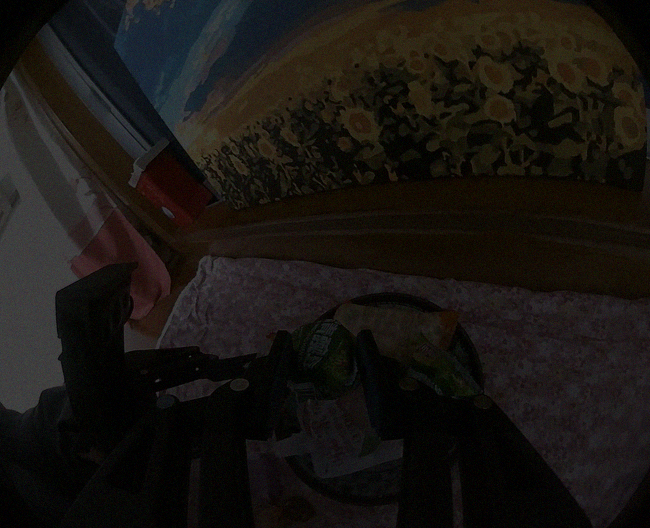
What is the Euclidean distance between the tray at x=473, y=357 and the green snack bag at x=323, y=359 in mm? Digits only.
110
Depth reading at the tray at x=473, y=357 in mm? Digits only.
142
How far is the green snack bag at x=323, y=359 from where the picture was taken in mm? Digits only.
107
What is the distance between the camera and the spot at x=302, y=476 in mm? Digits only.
150
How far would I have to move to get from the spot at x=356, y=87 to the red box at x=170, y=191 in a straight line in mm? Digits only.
531
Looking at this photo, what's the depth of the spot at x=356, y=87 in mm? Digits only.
137
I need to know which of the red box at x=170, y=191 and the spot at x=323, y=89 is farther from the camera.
red box at x=170, y=191
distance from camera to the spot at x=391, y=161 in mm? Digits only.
175
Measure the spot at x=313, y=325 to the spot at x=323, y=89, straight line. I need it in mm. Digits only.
165
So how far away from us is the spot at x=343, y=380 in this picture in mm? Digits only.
106
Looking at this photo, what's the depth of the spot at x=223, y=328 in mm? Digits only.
347
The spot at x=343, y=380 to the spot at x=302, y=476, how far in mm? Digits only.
126
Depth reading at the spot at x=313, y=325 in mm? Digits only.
126
